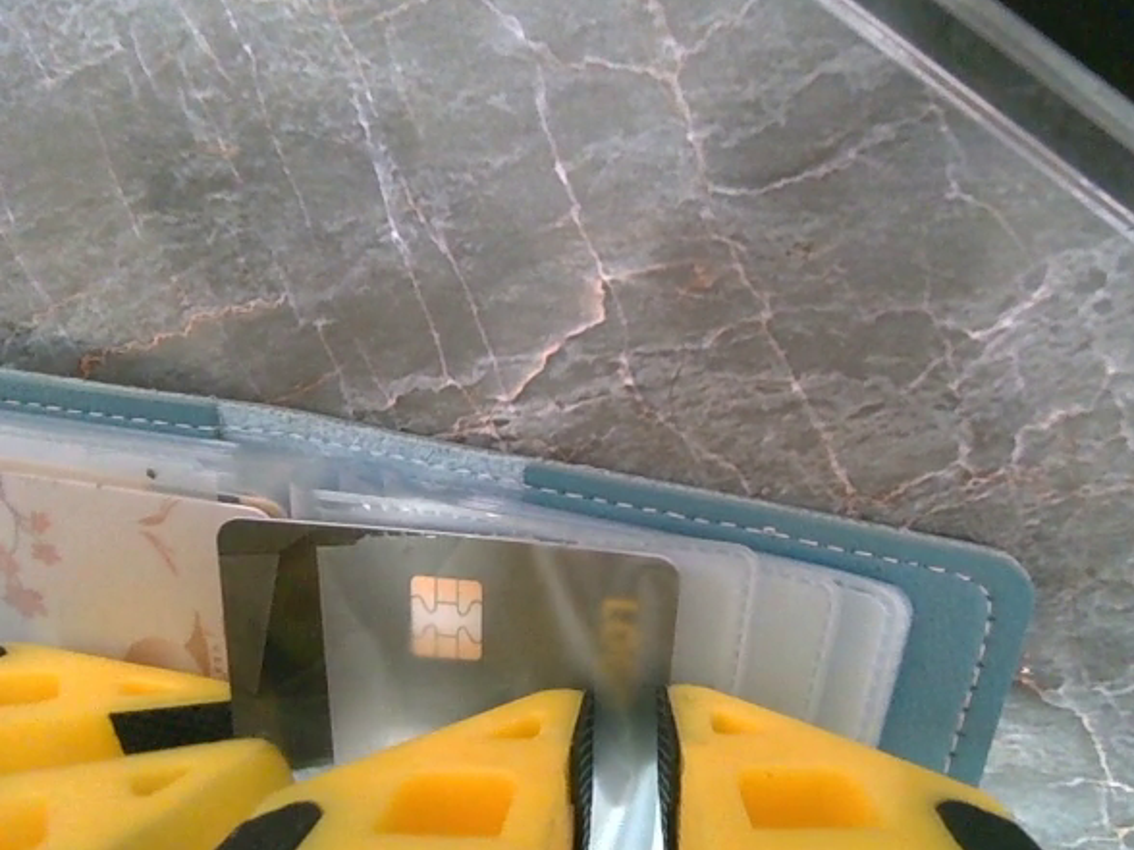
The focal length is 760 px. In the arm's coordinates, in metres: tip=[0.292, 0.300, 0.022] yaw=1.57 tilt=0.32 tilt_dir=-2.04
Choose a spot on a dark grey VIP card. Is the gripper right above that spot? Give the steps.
Dark grey VIP card: at (382, 635)
Spot straight below the gripper: (627, 718)
Error right in the picture ≈ -0.028 m
Error up in the picture ≈ 0.012 m
Picture right, in the arm's axes = (cos(yaw), sin(yaw)) = (cos(1.57), sin(1.57)) = (0.001, 1.000)
Picture up, in the arm's axes = (-sin(yaw), cos(yaw)) = (-1.000, 0.001)
Move = error right * picture right + error up * picture up = -0.028 * (0.001, 1.000) + 0.012 * (-1.000, 0.001) = (-0.012, -0.028) m
Target = tip + move = (0.292, 0.300) + (-0.012, -0.028) = (0.280, 0.272) m
Distance to move = sqrt((-0.012)^2 + (-0.028)^2) = 0.030 m
Lined up (within 0.02 m)? 0.030 >= 0.02, so no
